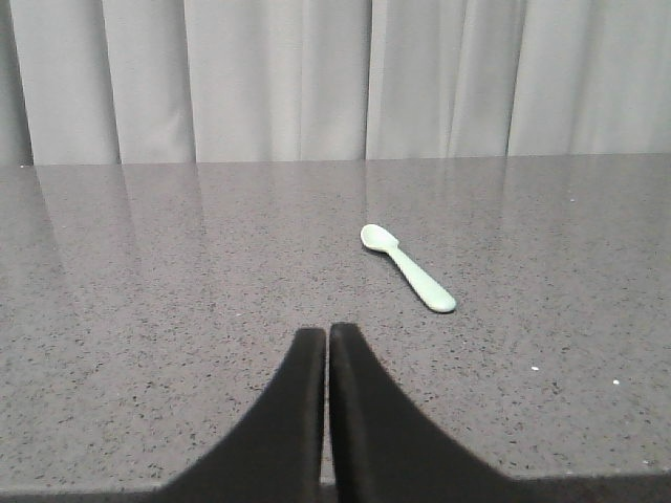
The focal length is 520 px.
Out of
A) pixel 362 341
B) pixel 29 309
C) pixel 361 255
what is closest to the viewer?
pixel 362 341

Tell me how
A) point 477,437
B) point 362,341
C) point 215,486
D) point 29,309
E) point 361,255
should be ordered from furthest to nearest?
point 361,255 > point 29,309 > point 477,437 > point 362,341 > point 215,486

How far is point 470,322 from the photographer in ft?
1.214

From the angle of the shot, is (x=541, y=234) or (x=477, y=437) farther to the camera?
(x=541, y=234)

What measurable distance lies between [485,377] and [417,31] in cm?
60.4

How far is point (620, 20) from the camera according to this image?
794 millimetres

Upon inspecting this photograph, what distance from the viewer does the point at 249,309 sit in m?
0.392

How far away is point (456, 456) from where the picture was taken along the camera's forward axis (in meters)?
0.070

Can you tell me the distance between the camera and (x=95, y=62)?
779mm

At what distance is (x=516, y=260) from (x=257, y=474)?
0.439 metres

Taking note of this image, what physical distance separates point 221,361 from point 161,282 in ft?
0.437

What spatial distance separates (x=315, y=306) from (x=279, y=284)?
1.91 inches

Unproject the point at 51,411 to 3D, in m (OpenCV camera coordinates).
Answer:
(-0.149, 0.100, 0.291)

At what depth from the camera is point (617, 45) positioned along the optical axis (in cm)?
80.5

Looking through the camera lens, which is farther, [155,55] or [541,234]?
[155,55]

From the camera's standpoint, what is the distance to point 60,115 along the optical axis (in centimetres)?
80.6

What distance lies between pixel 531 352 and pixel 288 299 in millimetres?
175

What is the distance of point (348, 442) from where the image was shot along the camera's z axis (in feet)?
0.253

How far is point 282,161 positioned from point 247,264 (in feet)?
1.312

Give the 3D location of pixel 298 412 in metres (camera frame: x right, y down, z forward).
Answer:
(-0.004, 0.028, 0.082)

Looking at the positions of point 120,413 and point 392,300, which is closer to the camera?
point 120,413

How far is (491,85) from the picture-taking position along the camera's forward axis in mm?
807

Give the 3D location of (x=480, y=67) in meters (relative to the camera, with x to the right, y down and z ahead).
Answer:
(0.239, -0.245, 0.791)
